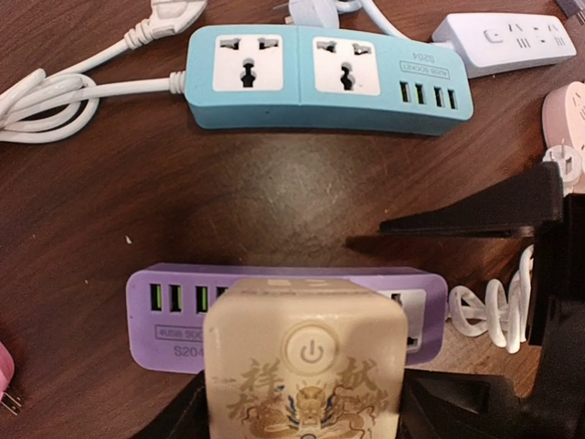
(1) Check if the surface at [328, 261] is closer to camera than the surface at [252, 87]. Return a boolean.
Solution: false
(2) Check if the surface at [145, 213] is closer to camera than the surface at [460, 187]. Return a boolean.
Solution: true
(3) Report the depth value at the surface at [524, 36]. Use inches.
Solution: about 7 in
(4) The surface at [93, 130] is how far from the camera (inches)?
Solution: about 6 in
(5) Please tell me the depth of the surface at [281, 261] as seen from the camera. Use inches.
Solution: about 7 in
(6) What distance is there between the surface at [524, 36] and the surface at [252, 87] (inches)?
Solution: about 9 in
